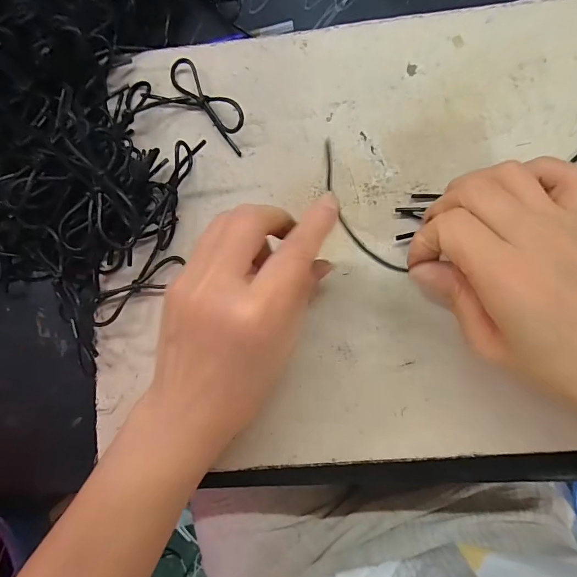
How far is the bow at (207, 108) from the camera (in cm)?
26.0
